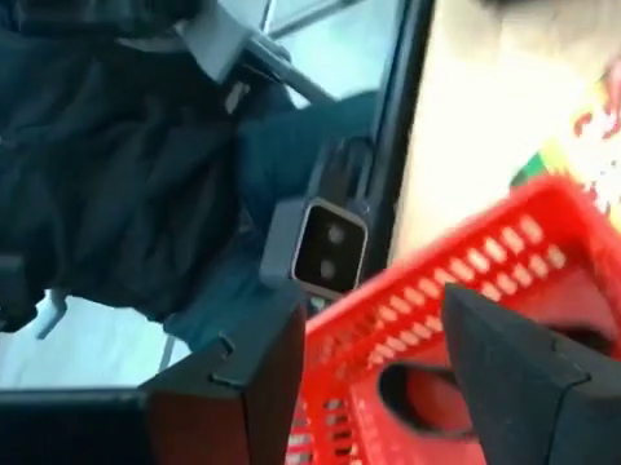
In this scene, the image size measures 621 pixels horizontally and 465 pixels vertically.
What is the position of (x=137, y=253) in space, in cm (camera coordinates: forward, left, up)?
(62.6, 24.9, -3.1)

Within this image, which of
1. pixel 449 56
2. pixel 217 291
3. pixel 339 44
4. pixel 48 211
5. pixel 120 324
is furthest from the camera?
pixel 120 324

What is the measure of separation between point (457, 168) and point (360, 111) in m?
0.369

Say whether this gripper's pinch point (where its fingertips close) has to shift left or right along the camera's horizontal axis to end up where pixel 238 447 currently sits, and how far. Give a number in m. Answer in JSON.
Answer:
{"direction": "left", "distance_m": 0.028}

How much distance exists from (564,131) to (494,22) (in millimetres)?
106

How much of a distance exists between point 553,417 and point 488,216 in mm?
82

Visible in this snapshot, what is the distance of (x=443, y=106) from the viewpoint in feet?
0.760

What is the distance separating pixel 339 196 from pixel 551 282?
0.358 ft

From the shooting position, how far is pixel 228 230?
0.674m

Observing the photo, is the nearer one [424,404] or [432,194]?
[424,404]

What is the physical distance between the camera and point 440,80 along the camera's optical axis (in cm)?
23.9

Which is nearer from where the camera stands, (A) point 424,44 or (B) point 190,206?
(A) point 424,44

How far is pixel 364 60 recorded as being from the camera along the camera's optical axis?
1.634 meters

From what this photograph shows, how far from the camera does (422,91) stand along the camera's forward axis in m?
0.246

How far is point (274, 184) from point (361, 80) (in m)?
1.127

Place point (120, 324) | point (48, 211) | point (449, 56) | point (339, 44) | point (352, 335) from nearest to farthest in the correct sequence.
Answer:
1. point (352, 335)
2. point (449, 56)
3. point (48, 211)
4. point (339, 44)
5. point (120, 324)

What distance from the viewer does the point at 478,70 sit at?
22.2 cm

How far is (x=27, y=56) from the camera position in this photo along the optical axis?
1.727 ft

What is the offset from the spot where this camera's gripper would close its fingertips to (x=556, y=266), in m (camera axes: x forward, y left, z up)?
(0.046, -0.076, 0.005)

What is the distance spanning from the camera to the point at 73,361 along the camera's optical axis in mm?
2379

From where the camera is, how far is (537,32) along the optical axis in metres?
0.203

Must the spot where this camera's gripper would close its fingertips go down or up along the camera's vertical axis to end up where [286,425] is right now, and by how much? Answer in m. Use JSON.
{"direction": "down", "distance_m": 0.021}

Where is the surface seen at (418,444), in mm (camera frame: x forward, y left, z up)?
(177, -46, -91)

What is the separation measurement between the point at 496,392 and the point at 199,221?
603 millimetres

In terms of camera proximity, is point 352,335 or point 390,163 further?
point 390,163

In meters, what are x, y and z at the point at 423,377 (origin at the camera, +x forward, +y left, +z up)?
(0.186, -0.051, -0.065)

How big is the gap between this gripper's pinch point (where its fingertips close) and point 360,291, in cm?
5.0
